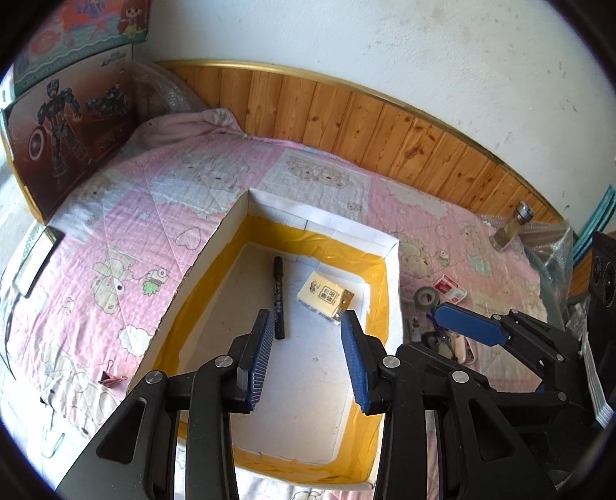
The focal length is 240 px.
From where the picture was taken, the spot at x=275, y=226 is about 13.7 inches away.
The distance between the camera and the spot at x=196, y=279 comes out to 9.2 inches.
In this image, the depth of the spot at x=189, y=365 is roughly 10.3 inches.
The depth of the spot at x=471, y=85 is 15.1 inches.
